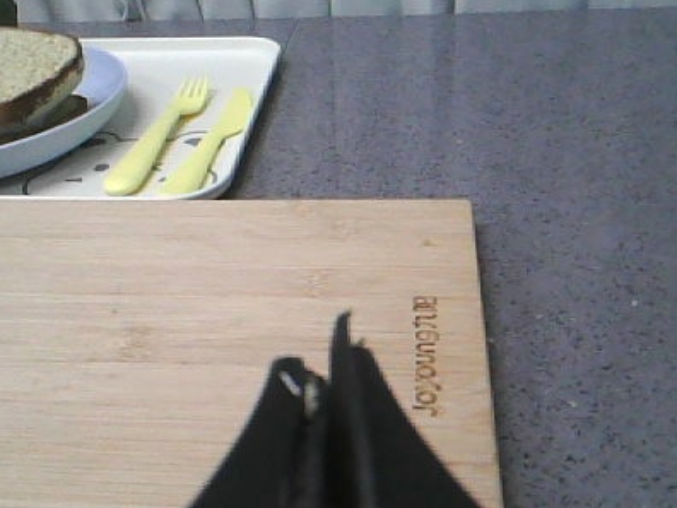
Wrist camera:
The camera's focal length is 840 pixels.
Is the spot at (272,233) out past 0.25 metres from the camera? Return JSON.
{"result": true}
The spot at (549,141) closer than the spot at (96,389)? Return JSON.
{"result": false}
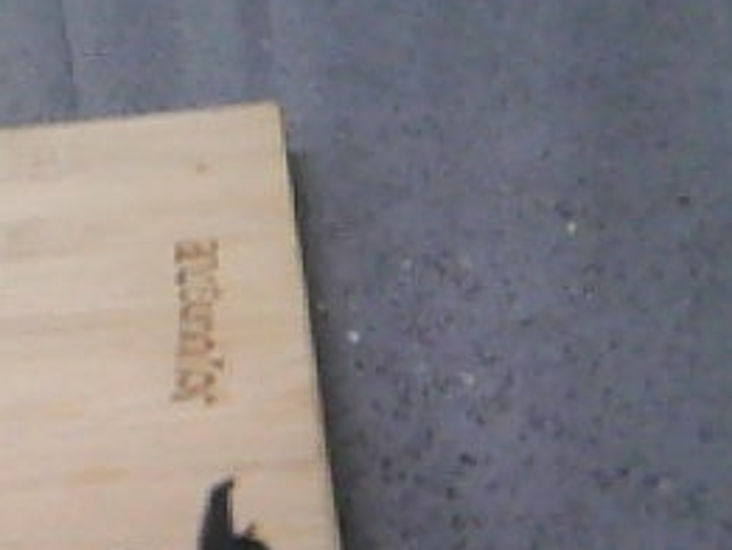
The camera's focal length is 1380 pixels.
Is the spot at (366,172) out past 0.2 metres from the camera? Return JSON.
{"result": true}
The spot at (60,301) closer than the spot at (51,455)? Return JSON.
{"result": false}
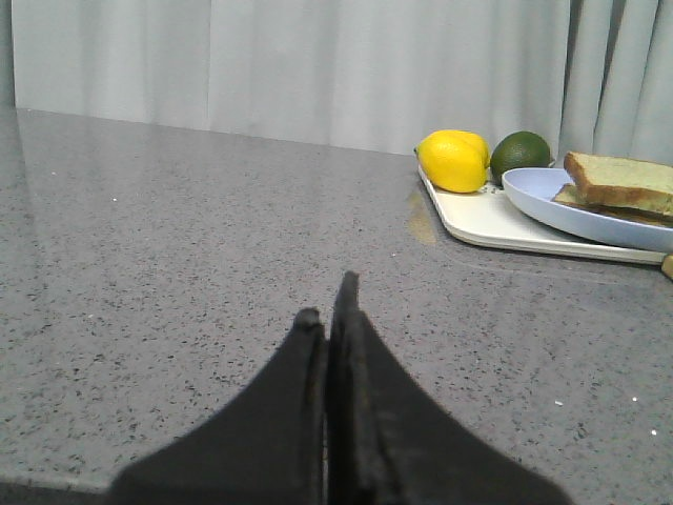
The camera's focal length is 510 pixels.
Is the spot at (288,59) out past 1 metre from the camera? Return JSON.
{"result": false}
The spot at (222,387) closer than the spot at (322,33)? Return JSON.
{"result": true}
